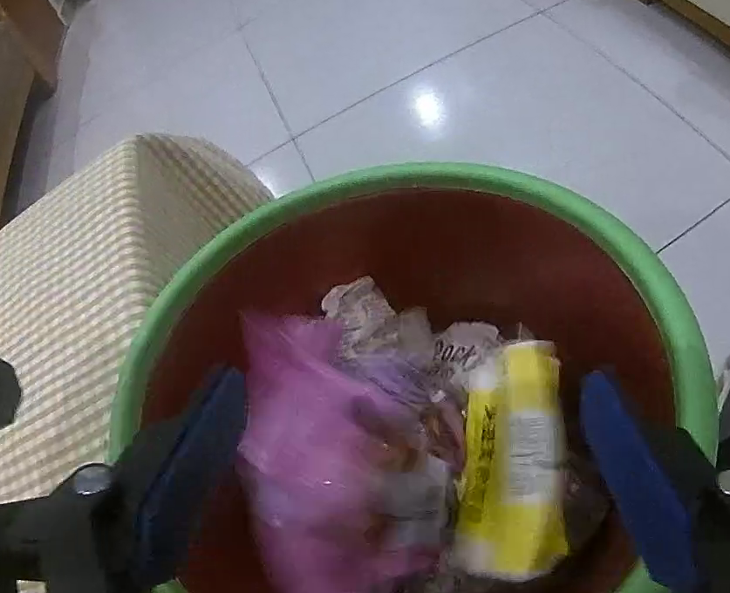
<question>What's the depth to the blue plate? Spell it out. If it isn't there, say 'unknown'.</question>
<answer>unknown</answer>
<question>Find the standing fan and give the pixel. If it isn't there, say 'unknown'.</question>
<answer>unknown</answer>
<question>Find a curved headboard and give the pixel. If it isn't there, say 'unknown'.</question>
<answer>unknown</answer>
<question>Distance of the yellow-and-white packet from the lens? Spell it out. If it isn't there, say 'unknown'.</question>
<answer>Eight inches</answer>
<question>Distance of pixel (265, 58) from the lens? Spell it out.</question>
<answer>Forty-eight inches</answer>
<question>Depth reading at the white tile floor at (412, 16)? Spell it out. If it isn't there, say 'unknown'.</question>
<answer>Forty-four inches</answer>
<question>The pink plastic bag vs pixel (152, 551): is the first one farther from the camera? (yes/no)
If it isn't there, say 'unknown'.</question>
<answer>Yes</answer>
